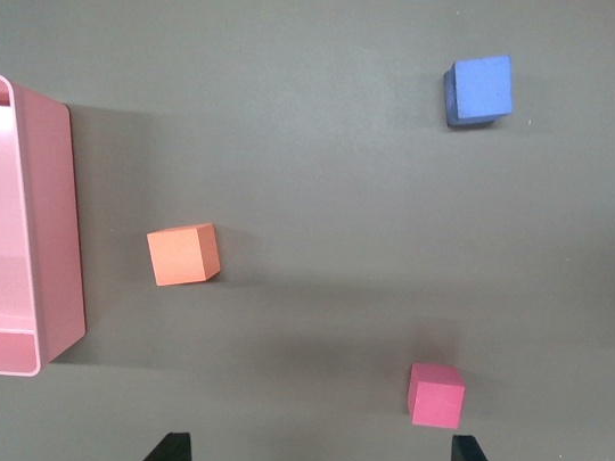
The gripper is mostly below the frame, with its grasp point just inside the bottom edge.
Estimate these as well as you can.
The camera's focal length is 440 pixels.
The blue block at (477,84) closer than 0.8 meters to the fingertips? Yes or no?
yes
